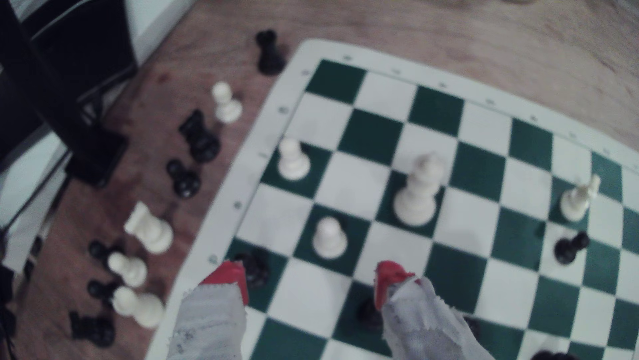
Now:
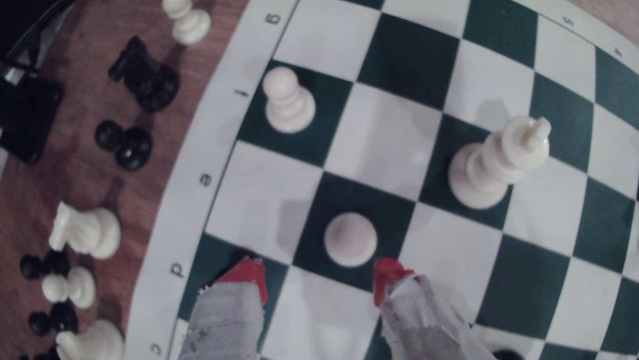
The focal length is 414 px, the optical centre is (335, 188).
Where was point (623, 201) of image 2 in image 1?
[534, 222]
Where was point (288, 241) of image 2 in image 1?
[289, 243]
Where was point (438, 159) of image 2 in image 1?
[387, 196]
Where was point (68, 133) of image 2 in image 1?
[132, 171]
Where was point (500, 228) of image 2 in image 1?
[431, 237]
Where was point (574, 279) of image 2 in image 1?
[493, 274]
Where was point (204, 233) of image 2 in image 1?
[235, 237]
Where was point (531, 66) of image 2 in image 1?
[456, 137]
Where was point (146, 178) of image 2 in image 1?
[195, 204]
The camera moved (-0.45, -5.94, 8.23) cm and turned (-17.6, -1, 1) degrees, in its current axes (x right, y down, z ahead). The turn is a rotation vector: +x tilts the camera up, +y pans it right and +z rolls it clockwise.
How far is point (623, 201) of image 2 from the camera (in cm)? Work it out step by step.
Same point in image 1: (534, 222)
Lens distortion: too large to triangulate
Depth ≈ 14.8 cm
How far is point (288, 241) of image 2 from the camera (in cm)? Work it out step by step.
Same point in image 1: (289, 243)
Lens distortion: small
With the camera's turn undone = (289, 243) rotated by (17.6, 1, -1) degrees = (296, 116)
Disparity in y = 116 − 241 = -125 px
Pixels from centre = 116 − 188 = -72 px
Depth = (focal length × move down − pixels from centre × move ahead) / disparity = (414 × (-5.94) − (-72) × 8.23) / (-125) = (-2459.16 − (-592.56)) / (-125) = -1866.6 / (-125) = 14.9 cm
